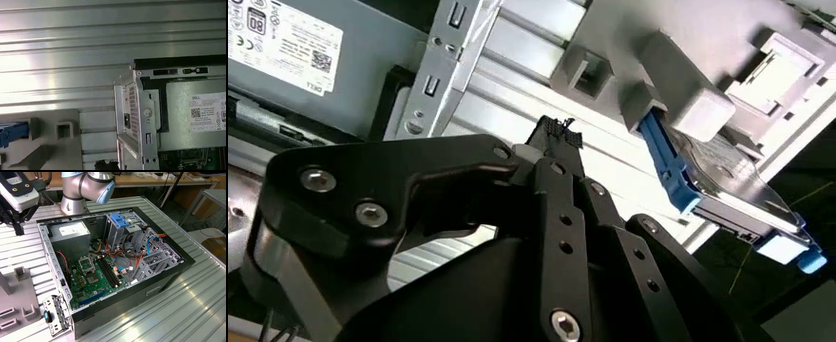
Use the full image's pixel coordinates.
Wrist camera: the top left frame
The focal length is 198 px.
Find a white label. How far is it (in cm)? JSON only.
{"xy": [218, 112], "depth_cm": 21.8}
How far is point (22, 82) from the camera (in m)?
0.370
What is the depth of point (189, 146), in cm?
21.6
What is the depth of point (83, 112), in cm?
37.1
